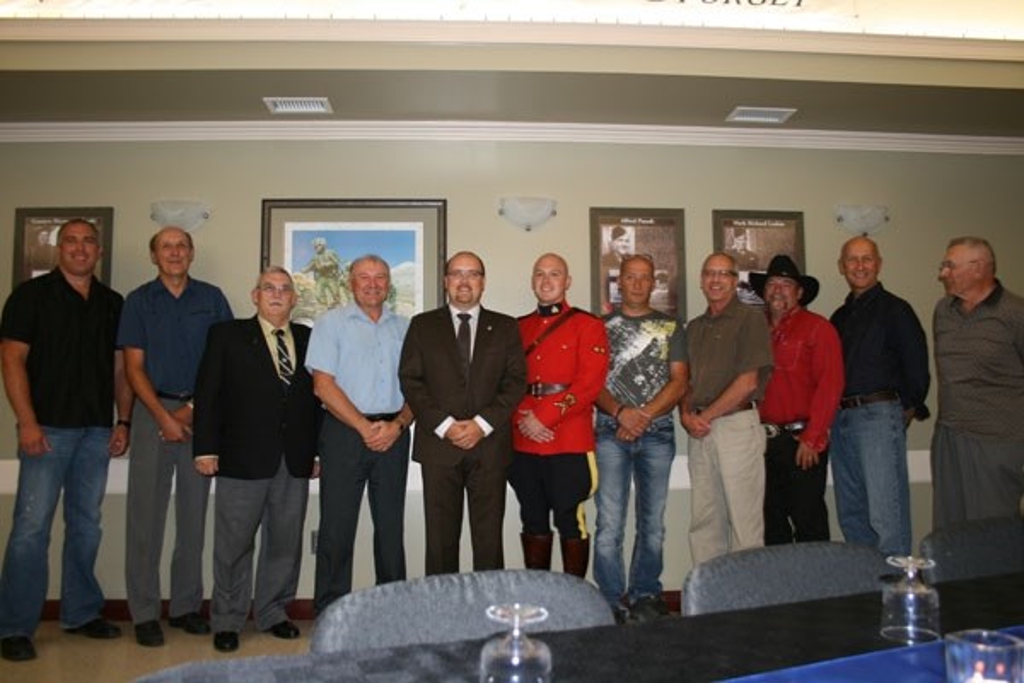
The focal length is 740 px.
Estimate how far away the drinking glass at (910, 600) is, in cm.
121.7
